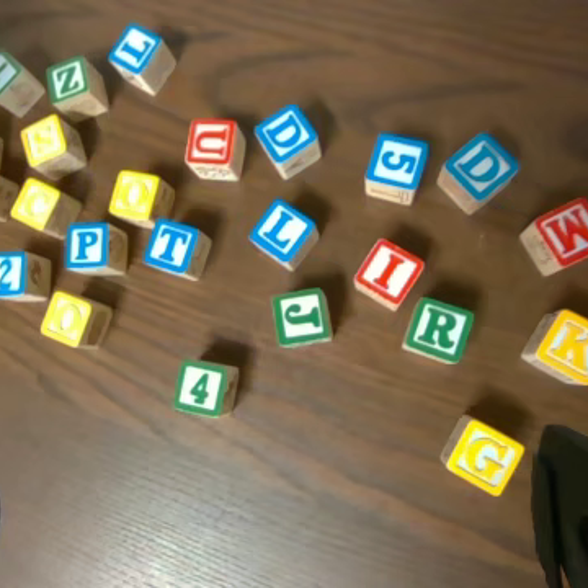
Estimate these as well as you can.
[request] If this photo were printed mirror-reversed across a two-page spread, which page would the yellow letter block at [570, 343] be on, right or left?
[reply] Left.
[request] If the yellow-faced cube at [484, 451] were turned to face the red-edged block at [392, 268], would it be facing to the left or right in the photo?
[reply] Left.
[request] Suppose a sheet of paper hides the photo's right half. Would most of the red-edged block at [392, 268] be hidden?
[reply] Yes.
[request] If the photo were a map with north at the top, would the yellow-faced cube at [484, 451] be north of the yellow letter block at [570, 343]?
[reply] No.
